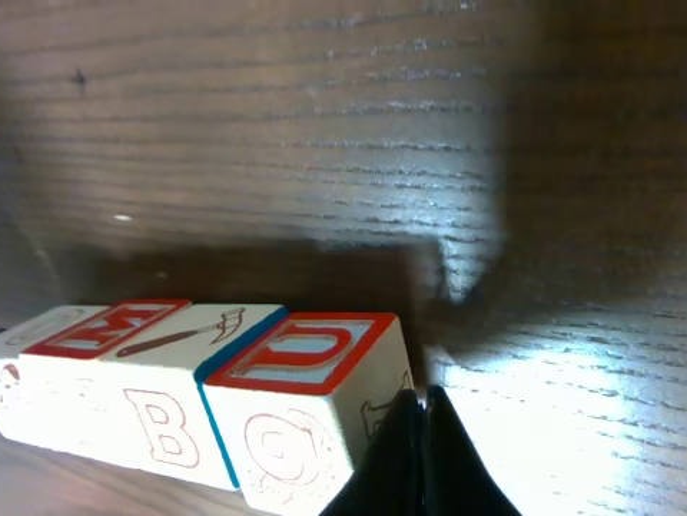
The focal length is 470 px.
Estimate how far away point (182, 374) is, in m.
0.09
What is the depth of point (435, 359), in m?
0.11
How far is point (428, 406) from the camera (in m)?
0.08
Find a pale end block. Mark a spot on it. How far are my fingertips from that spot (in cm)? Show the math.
Where the fingertips would meet: pixel (409, 426), depth ~ 9.5 cm
Pale end block: pixel (302, 393), depth ~ 7.7 cm
Ahead = object depth - fingertip depth = 7.7 - 9.5 = -1.8 cm
Right of the fingertips ~ -1.8 cm
Down from the fingertips ~ -1.2 cm
Straight-line distance = sqrt(ahead**2 + right**2 + down**2) = sqrt((-1.8)**2 + (-1.8)**2 + (-1.2)**2) = 2.8 cm
